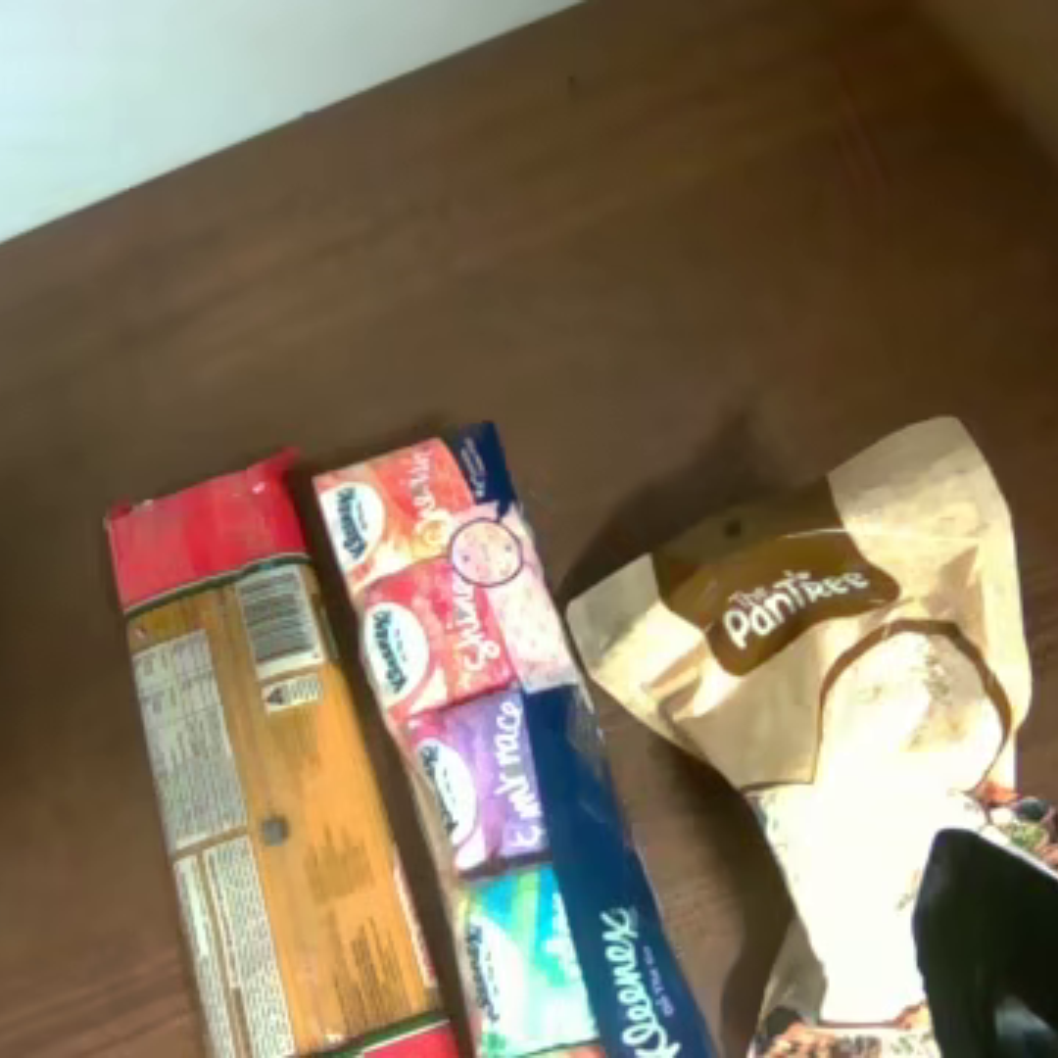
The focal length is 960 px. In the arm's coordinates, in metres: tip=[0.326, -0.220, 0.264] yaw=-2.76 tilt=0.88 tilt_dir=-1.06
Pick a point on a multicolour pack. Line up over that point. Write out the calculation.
Multicolour pack: pixel (571, 971)
Where the gripper would land: (558, 940)
Offset right in the image ~ 0.004 m
Offset up in the image ~ -0.009 m
Image right, in the arm's axes = (cos(yaw), sin(yaw)) = (cos(-2.76), sin(-2.76)) = (-0.928, -0.372)
Image up, in the arm's axes = (-sin(yaw), cos(yaw)) = (0.372, -0.928)
Move = offset right * image right + offset up * image up = 0.004 * (-0.928, -0.372) + (-0.009) * (0.372, -0.928) = (-0.007, 0.007) m
New position = tip + move = (0.326, -0.220) + (-0.007, 0.007) = (0.319, -0.213) m
Length of the move = sqrt((-0.007)**2 + 0.007**2) = 0.010 m
Lined up already (within 0.02 m)? 0.010 < 0.02, so yes
